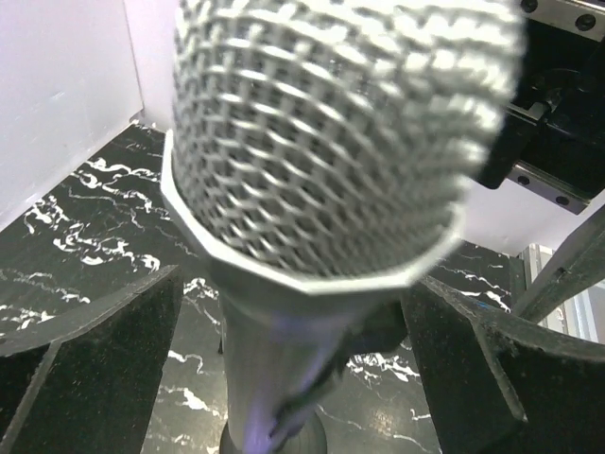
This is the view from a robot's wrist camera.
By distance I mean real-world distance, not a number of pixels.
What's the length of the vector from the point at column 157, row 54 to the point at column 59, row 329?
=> 64.4 cm
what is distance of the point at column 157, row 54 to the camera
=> 61.4 cm
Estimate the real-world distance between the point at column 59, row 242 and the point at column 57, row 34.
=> 27.8 cm
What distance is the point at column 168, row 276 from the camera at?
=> 13.4 cm
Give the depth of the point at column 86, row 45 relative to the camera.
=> 53.6 cm
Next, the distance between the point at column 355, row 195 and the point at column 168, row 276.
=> 9.4 cm
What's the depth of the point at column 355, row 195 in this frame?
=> 6.3 cm
